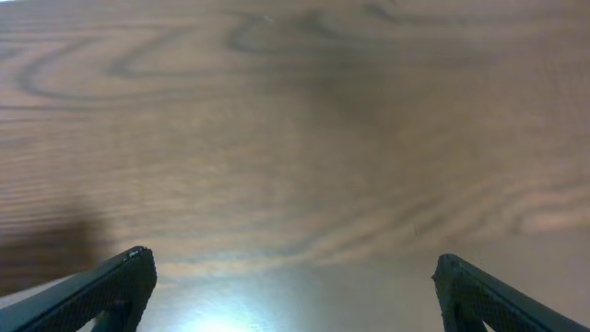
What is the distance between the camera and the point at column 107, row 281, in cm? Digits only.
7.5

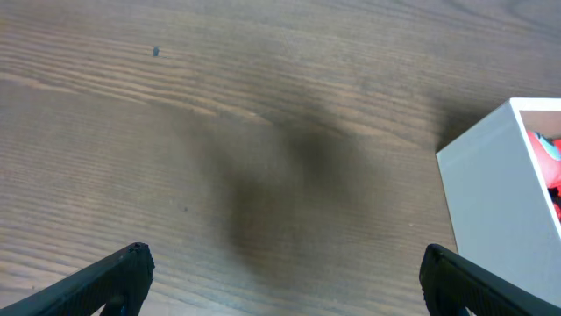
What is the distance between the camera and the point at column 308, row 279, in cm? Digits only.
25.0

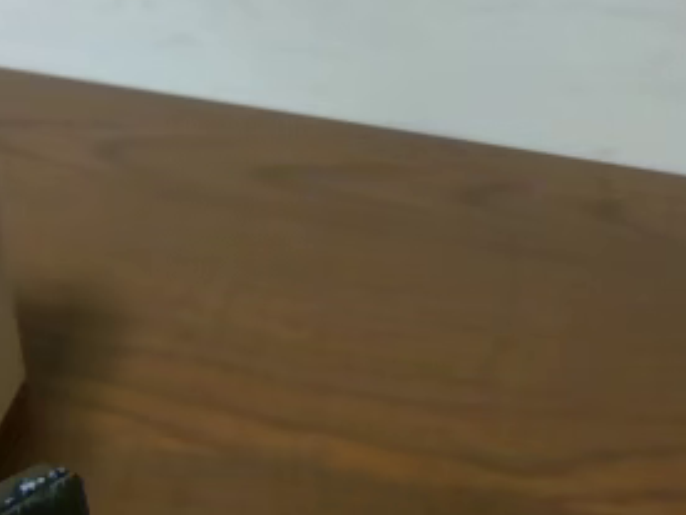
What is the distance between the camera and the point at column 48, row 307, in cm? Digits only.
41.0

